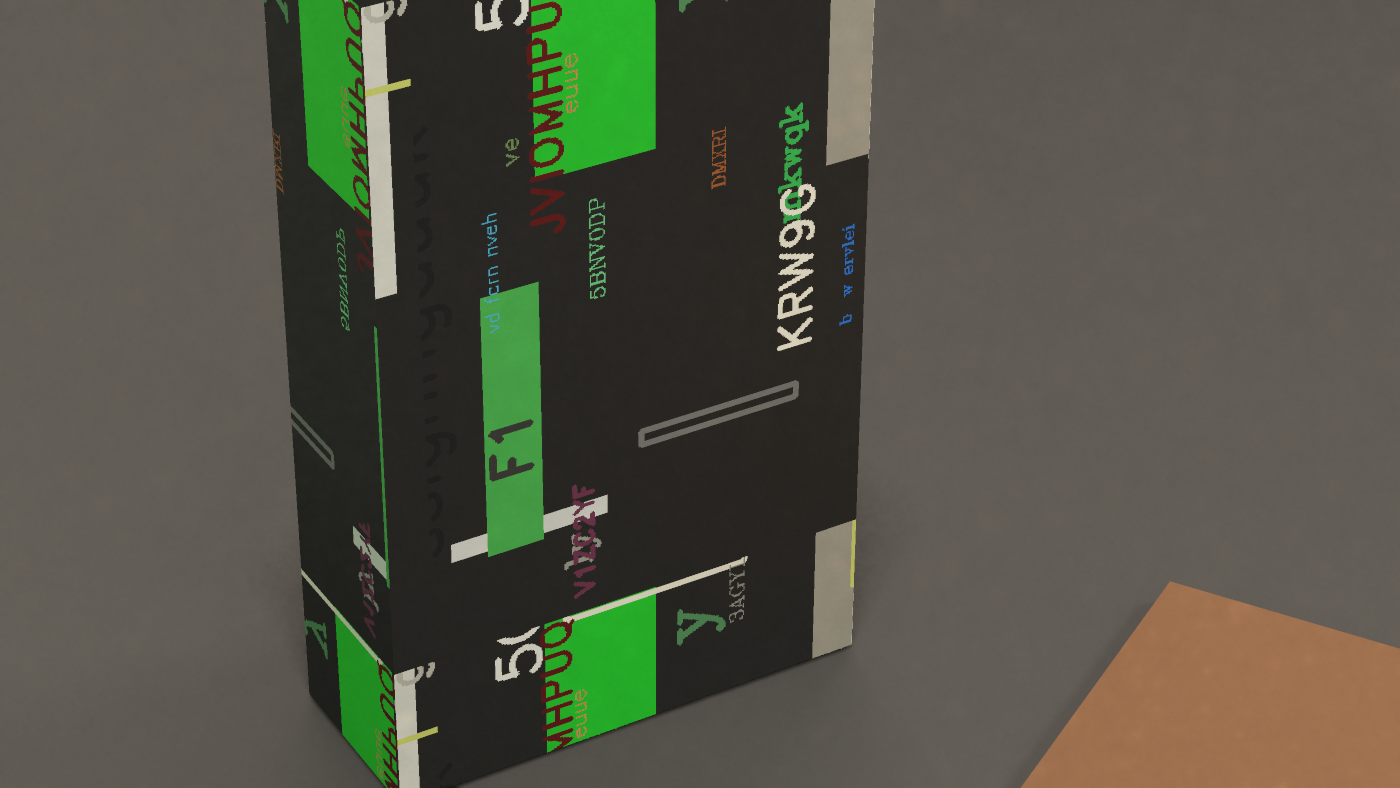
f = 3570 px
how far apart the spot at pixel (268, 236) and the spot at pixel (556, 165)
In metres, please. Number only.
0.231
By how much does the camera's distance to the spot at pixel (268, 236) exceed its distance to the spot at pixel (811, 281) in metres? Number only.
0.178
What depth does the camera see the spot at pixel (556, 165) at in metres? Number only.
0.576
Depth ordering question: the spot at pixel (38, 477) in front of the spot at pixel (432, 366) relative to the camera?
no
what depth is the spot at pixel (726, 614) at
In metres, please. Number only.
0.644
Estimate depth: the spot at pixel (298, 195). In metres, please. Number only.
0.587
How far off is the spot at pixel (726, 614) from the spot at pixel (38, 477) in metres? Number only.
0.155
